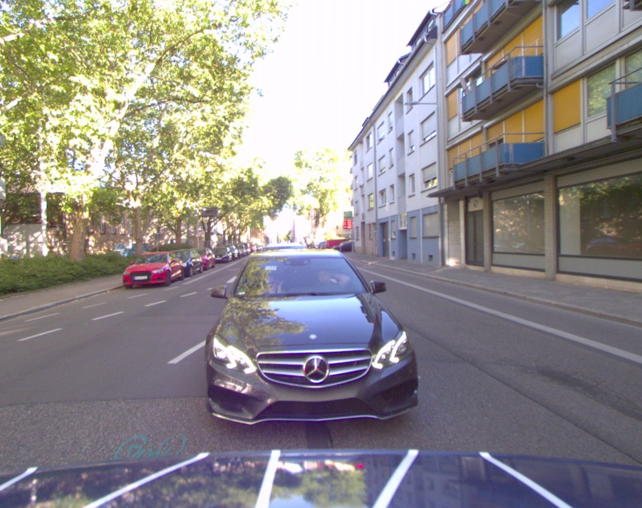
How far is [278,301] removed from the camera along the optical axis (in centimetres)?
549

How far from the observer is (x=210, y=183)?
4449 centimetres

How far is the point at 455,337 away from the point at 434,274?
12.2 m

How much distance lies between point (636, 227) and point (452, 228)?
712 centimetres

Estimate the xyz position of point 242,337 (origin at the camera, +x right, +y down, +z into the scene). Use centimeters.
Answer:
(-69, 72, 346)

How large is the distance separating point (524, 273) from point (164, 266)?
539 inches

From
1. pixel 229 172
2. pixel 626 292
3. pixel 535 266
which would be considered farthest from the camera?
pixel 229 172

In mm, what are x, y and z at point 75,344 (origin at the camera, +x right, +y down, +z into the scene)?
(-4439, 1627, 6875)

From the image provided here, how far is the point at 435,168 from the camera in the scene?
930 inches

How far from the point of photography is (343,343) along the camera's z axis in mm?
3409

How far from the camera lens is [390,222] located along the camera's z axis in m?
33.0

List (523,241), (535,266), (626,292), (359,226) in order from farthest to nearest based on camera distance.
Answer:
(359,226) > (523,241) > (535,266) > (626,292)

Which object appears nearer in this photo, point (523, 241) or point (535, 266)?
point (535, 266)

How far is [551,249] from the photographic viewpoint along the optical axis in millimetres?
13915

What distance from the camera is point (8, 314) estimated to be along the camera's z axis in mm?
9833

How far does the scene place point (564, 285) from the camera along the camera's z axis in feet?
44.4

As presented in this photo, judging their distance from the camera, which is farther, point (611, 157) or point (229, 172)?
point (229, 172)

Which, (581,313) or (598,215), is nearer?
(581,313)

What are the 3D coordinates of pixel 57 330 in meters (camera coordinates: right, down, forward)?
(-5.75, 1.65, 8.24)

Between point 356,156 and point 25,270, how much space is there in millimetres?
38291

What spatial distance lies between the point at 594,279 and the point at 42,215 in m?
40.5

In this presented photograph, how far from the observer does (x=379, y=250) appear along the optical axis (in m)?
37.1

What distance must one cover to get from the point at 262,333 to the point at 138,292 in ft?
42.8
